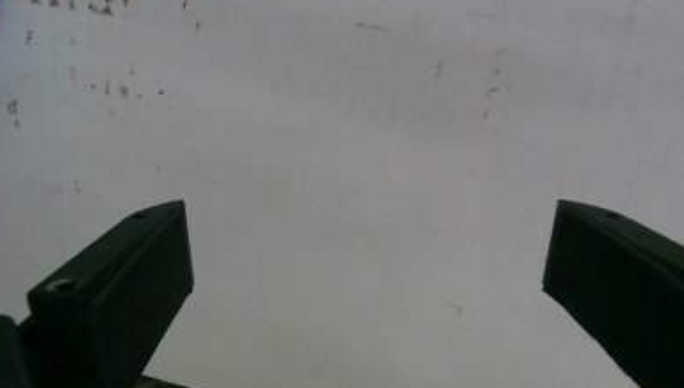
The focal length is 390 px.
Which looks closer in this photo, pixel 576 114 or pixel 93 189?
pixel 576 114

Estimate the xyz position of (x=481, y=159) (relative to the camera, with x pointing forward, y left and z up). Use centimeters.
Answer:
(19.6, -7.0, 1.7)

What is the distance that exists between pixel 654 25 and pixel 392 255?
16.0 cm

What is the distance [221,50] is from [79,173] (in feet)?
0.385

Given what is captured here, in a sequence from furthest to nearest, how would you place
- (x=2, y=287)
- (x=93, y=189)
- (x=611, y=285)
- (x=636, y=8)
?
(x=2, y=287), (x=93, y=189), (x=636, y=8), (x=611, y=285)

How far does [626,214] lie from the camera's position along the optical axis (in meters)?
0.193

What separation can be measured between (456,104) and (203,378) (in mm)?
227

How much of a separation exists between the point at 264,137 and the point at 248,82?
0.098ft

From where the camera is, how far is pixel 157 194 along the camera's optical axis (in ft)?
0.734

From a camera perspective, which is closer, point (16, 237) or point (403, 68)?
point (403, 68)

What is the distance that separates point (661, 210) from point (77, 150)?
1.035 feet

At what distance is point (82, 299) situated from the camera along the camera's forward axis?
56 mm

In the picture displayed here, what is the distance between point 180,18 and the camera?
0.655 feet

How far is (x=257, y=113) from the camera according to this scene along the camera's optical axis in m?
0.205

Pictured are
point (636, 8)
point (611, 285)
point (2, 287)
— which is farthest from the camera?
point (2, 287)

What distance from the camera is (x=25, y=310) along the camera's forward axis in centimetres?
25.6

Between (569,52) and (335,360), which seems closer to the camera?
(569,52)

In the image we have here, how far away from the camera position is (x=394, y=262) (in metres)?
0.214

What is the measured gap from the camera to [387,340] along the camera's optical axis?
0.740 ft

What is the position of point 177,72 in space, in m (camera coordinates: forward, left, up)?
(0.206, 0.089, 0.066)

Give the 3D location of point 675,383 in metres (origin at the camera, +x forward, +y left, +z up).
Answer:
(0.066, -0.055, -0.031)

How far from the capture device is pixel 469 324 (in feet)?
0.711

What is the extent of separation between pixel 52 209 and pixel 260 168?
14.0 centimetres
